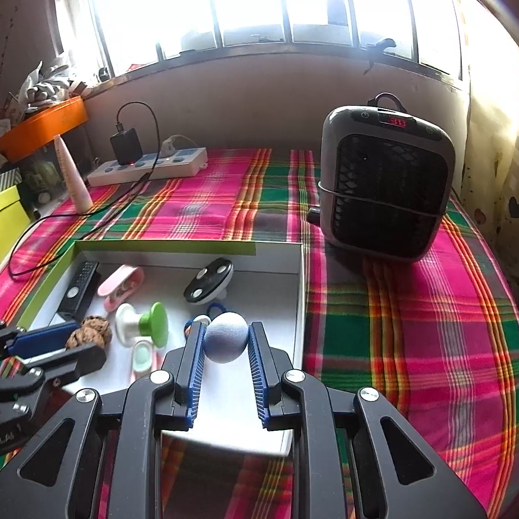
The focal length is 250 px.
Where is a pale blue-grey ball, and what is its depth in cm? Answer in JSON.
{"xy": [225, 343], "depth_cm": 10.6}
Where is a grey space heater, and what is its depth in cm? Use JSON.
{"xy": [385, 179], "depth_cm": 14.6}
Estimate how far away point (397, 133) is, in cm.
12.1
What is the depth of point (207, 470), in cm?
11.1
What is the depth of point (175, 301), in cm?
20.4
